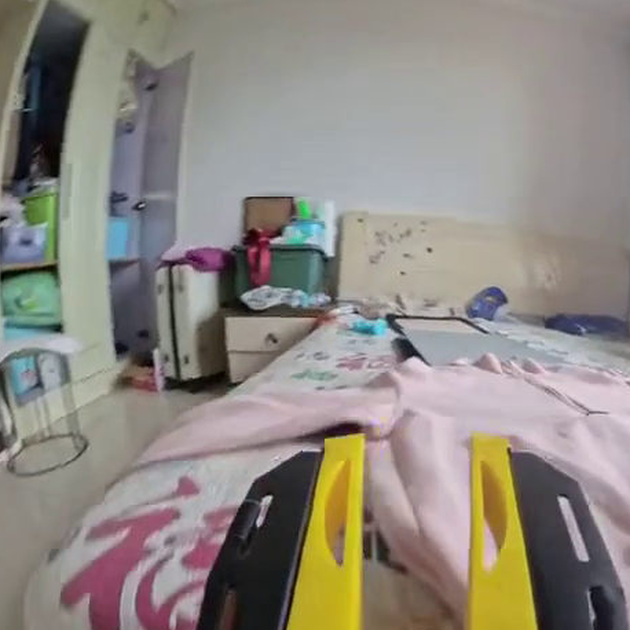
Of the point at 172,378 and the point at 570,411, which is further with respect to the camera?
the point at 172,378

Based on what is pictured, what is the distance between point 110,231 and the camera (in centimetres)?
348.9

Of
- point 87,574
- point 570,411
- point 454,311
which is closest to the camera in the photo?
point 87,574

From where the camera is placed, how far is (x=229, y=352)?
2925 mm

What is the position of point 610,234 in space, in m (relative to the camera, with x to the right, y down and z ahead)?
(2.723, -0.980, 3.058)

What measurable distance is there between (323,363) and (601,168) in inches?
140.00

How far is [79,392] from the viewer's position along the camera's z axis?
295.8cm

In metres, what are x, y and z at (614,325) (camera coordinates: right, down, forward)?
(2.458, -0.066, 2.627)

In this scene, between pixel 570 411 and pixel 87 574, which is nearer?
pixel 87 574

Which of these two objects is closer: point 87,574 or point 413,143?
point 87,574

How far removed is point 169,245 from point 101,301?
0.852 metres

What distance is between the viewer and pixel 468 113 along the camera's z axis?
10.628 feet

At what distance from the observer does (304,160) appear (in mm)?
3528

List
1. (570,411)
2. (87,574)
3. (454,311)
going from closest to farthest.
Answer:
(87,574)
(570,411)
(454,311)

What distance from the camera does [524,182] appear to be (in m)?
3.199

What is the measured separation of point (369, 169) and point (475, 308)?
1.553 m

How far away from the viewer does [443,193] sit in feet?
10.974

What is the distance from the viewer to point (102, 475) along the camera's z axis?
189.0 centimetres

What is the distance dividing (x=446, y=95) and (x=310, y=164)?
4.496 ft

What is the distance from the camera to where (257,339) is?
9.422 feet

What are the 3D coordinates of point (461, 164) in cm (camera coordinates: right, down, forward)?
(121.7, -142.0, 329.5)

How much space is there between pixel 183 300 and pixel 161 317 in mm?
288

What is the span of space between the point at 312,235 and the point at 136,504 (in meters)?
2.967
